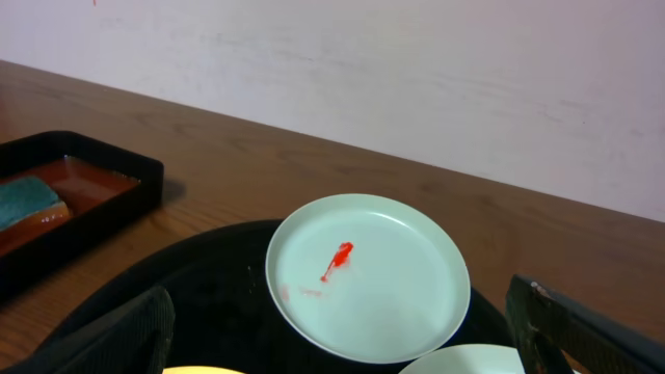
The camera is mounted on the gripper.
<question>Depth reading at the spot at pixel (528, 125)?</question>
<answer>54.5cm</answer>
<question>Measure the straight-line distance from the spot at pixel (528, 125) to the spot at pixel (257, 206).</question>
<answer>44.9cm</answer>
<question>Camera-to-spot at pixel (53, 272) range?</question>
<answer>28.9cm</answer>
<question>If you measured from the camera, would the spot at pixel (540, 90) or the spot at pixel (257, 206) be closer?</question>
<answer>the spot at pixel (257, 206)</answer>
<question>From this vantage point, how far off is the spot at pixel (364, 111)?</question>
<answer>59.6cm</answer>
